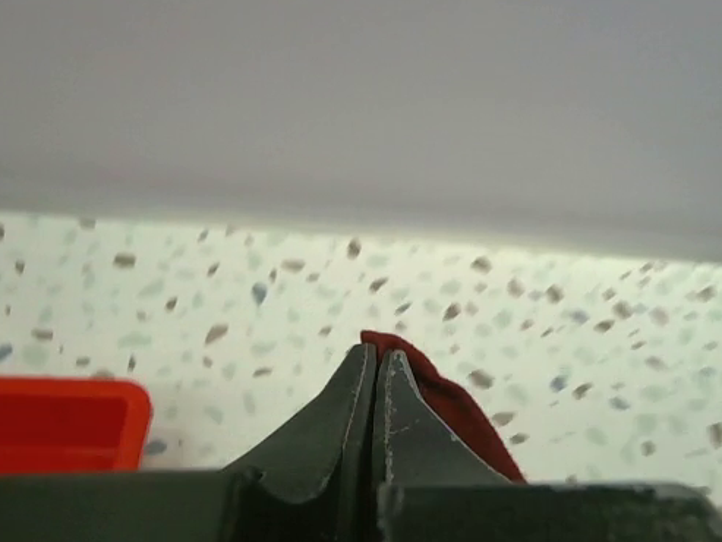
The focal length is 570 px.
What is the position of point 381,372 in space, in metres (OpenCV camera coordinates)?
(0.005, 0.022, 0.122)

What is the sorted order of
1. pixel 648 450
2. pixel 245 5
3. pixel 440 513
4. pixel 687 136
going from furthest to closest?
pixel 687 136
pixel 648 450
pixel 245 5
pixel 440 513

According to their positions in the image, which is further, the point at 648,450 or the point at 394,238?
the point at 394,238

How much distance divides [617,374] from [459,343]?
149 mm

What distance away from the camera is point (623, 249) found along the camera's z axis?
1.966 ft

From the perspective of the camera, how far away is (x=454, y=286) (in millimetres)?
546

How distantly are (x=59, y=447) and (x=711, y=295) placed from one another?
2.000 feet

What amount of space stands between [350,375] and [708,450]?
18.80 inches

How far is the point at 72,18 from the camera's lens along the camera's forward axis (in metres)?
0.435

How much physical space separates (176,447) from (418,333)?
0.215 m

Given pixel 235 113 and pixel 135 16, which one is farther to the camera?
pixel 235 113

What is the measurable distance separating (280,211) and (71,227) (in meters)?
0.189

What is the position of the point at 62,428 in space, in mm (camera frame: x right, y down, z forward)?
(-198, 105, 396)

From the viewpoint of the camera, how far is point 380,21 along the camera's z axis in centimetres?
42.8

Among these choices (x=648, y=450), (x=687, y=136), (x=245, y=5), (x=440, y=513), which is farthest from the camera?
(x=687, y=136)

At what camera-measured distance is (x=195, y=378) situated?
465 mm

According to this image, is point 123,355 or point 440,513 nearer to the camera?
point 440,513

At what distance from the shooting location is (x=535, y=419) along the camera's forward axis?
1.542 ft

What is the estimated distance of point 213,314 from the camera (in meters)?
0.502

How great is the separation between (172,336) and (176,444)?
0.093 m

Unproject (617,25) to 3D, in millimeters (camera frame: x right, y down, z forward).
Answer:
(198, -190, 423)

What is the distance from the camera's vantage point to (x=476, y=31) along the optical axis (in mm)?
432

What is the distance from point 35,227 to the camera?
53.9 centimetres
